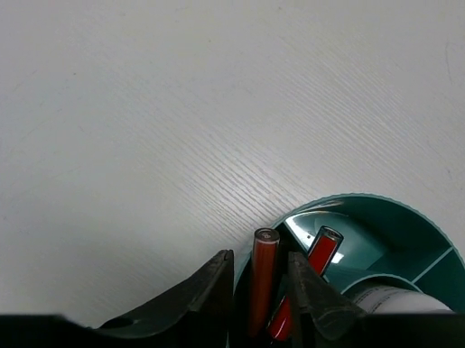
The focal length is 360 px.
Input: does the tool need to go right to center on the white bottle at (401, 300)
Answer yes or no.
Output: yes
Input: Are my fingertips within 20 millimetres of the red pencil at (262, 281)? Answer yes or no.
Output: no
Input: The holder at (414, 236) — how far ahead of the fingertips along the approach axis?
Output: 5.4 centimetres
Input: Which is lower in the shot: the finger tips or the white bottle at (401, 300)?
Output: the white bottle at (401, 300)
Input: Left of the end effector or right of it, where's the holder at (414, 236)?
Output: right
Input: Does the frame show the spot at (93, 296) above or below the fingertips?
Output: below
